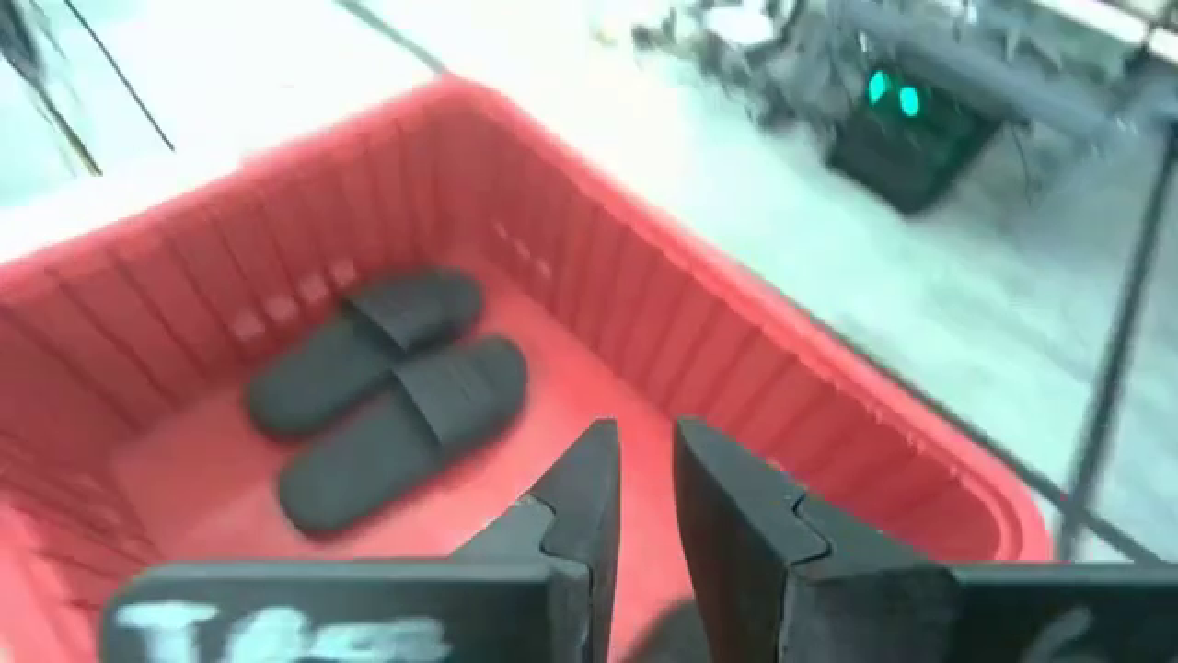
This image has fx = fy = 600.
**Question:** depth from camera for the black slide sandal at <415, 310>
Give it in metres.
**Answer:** The black slide sandal at <415, 310> lies at roughly 0.566 metres from the camera.

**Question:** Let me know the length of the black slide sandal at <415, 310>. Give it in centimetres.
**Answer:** The longest visible dimension of the black slide sandal at <415, 310> is 23.3 centimetres.

